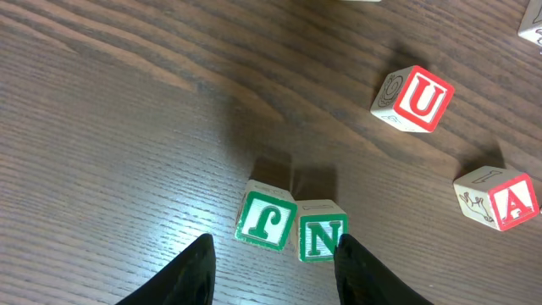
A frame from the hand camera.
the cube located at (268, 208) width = 3 centimetres
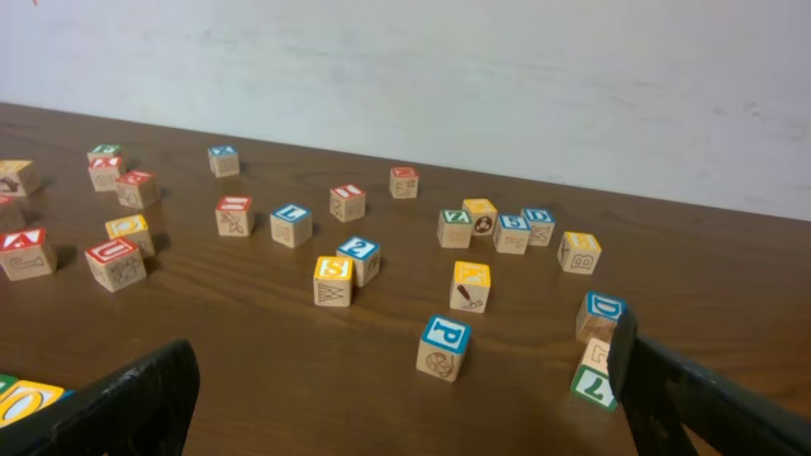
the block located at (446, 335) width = 3 centimetres
